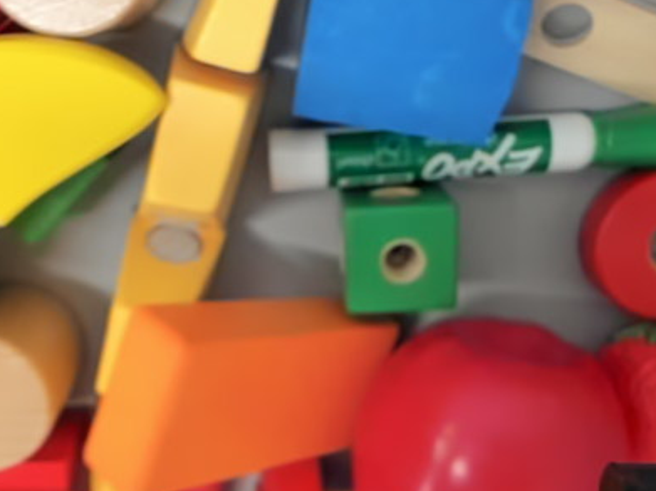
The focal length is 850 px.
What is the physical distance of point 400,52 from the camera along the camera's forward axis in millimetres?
209

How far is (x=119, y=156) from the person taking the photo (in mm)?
256

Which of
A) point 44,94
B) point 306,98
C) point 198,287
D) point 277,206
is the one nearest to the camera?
point 44,94

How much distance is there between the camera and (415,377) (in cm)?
23.5

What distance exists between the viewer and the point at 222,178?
0.709ft

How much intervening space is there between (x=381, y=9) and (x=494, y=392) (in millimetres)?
99

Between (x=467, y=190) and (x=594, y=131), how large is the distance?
0.132 ft

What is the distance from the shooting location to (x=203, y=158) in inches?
8.44

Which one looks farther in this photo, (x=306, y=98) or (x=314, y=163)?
(x=314, y=163)

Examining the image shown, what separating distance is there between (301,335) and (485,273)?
7.5 centimetres

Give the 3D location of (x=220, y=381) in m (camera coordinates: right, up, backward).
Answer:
(-0.026, -0.033, -0.214)

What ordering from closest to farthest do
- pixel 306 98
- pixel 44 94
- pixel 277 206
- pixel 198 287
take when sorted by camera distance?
pixel 44 94 → pixel 306 98 → pixel 198 287 → pixel 277 206

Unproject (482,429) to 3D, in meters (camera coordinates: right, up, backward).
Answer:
(0.039, -0.046, -0.221)

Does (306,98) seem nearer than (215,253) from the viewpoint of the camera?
Yes

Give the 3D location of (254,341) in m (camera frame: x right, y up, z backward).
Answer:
(-0.018, -0.024, -0.217)

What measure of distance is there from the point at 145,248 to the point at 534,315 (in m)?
0.12

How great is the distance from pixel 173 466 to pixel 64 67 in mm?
98

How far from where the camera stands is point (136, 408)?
0.689ft

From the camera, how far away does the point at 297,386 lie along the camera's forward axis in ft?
0.77

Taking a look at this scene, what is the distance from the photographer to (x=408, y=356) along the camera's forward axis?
0.800 ft

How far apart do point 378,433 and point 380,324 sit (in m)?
0.04

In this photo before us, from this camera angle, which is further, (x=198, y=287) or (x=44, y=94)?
(x=198, y=287)

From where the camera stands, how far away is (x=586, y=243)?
0.876 ft
